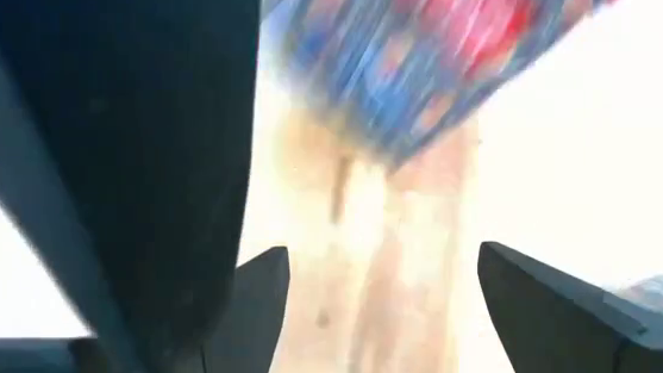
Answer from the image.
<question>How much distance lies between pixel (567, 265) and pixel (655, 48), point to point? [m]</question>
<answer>0.152m.</answer>
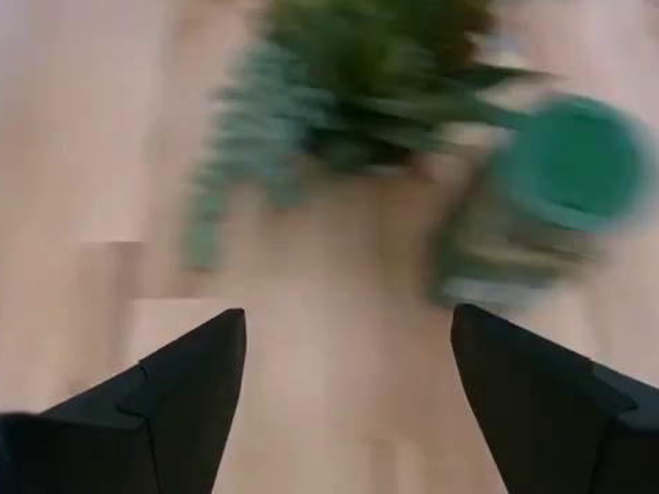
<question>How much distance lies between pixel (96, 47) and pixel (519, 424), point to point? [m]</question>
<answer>0.312m.</answer>
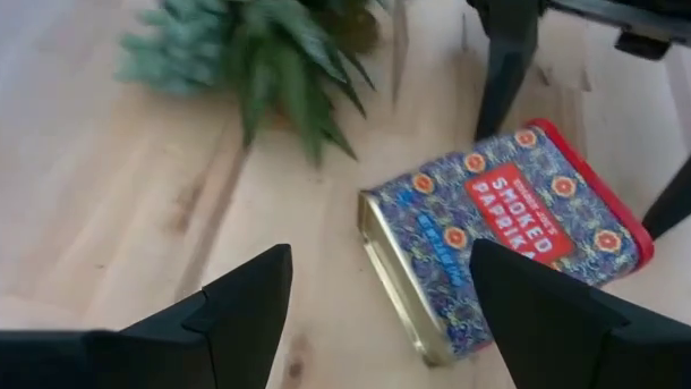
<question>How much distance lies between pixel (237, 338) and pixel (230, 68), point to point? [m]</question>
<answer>0.145m.</answer>
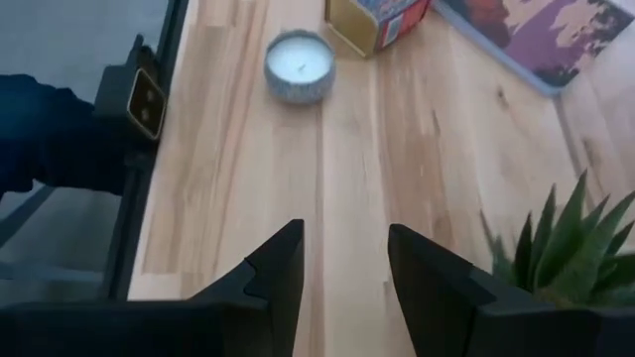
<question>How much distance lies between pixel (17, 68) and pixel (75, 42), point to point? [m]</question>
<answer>0.216m.</answer>
